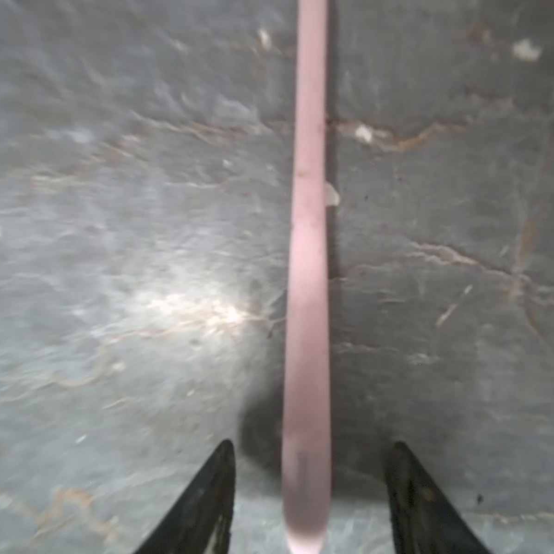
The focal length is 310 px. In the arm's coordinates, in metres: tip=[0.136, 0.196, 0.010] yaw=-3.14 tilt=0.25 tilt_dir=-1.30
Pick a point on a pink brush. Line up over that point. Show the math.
Pink brush: at (312, 43)
Where the gripper would land: (319, 444)
Gap right in the picture ≈ -0.002 m
Gap up in the picture ≈ 0.104 m
Picture right, in the arm's axes = (cos(yaw), sin(yaw)) = (cos(-3.14), sin(-3.14)) = (-1.000, -0.002)
Picture up, in the arm's axes = (-sin(yaw), cos(yaw)) = (0.002, -1.000)
Move = gap right × picture right + gap up × picture up = -0.002 × (-1.000, -0.002) + 0.104 × (0.002, -1.000) = (0.002, -0.104) m
Target = tip + move = (0.136, 0.196) + (0.002, -0.104) = (0.138, 0.092) m
Length of the move = √(0.002² + (-0.104)²) = 0.104 m
Lined up to begin with (within 0.02 m)? 0.104 ≥ 0.02, so no
